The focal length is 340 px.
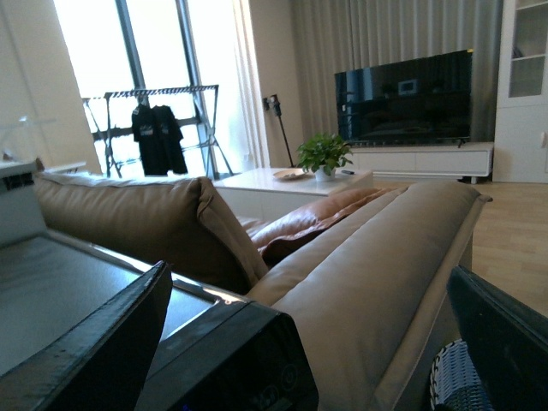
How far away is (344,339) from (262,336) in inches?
8.72

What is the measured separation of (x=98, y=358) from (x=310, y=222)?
1.00 metres

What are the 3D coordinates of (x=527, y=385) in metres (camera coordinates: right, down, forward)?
(0.054, 0.037, 0.072)

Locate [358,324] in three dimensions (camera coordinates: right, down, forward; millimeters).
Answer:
(118, 159, 475)

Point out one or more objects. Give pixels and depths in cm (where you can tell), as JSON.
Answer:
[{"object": "striped woven basket", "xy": [454, 386]}, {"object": "tan leather sofa", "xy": [377, 258], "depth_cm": 61.9}]

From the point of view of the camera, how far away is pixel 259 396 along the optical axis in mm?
255

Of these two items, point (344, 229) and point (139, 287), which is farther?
point (344, 229)

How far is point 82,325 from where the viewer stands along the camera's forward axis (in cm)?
6.9

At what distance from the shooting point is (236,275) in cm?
71.0

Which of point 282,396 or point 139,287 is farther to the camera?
point 282,396

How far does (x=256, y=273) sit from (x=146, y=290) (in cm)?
66.7

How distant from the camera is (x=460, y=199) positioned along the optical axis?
1.01 metres

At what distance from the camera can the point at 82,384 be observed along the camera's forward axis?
2.41 inches

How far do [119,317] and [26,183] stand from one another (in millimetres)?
683

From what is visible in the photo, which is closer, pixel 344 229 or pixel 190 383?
pixel 190 383

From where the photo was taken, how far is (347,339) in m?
0.45

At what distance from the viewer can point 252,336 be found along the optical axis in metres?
0.26

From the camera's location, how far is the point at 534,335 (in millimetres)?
70
